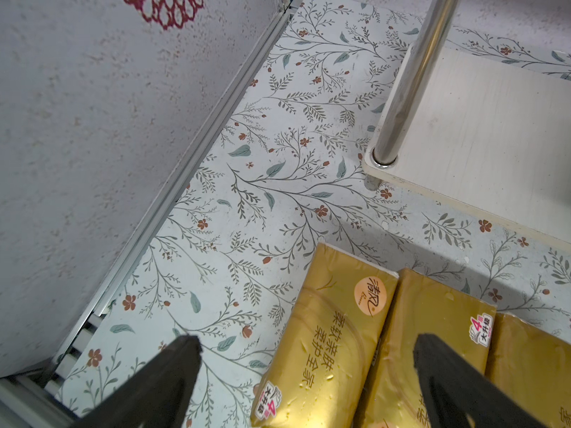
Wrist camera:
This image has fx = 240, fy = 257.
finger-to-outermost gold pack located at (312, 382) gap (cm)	12.5
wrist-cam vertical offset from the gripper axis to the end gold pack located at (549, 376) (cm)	10.5 down
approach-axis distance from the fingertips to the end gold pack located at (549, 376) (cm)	5.1
